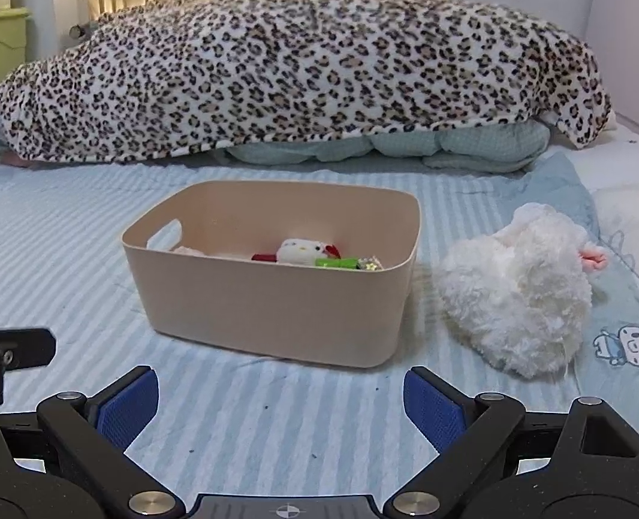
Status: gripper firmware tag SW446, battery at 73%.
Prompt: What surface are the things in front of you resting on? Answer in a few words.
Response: A bed with striped blue bedding

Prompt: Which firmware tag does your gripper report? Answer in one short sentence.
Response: My gripper reports firmware tag SW446.

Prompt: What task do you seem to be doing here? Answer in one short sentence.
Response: I seem to be tidying up by putting toys into a bin.

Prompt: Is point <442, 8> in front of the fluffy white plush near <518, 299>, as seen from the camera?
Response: no

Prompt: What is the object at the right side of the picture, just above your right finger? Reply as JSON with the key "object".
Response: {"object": "fluffy white plush toy"}

